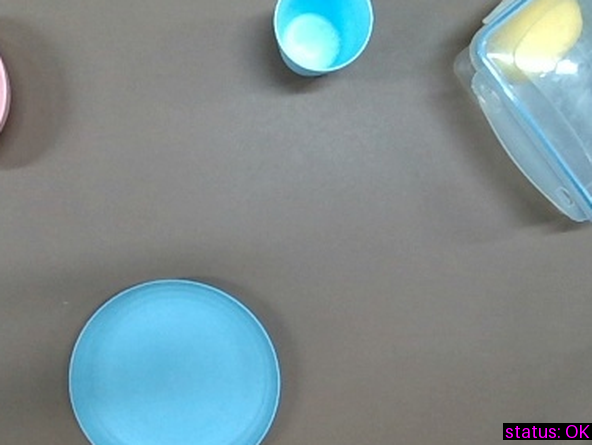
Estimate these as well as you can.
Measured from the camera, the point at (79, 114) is 0.554 m away.
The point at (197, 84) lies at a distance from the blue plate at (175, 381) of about 0.281 m.
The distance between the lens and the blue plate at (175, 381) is 0.572 m.
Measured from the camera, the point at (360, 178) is 0.580 m away.
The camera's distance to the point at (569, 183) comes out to 0.523 m.
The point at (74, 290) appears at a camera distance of 0.562 m.
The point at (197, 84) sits 0.562 m from the camera.
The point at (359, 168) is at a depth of 0.579 m.
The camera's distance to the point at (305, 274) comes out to 0.581 m.
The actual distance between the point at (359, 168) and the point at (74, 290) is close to 0.292 m.
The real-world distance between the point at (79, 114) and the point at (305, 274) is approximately 0.258 m.
